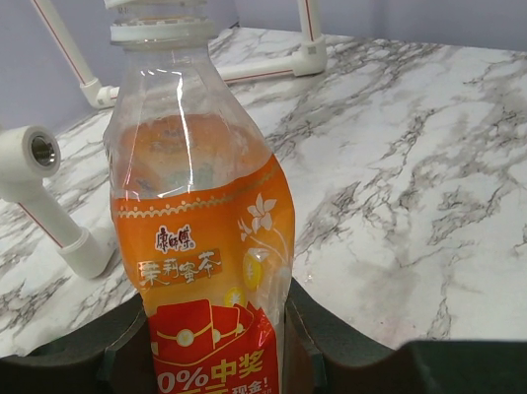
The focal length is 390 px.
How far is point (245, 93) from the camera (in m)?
0.58
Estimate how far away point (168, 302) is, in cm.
9.9
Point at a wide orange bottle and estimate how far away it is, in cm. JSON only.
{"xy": [202, 207], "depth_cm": 10.0}
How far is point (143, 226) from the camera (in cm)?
9.7
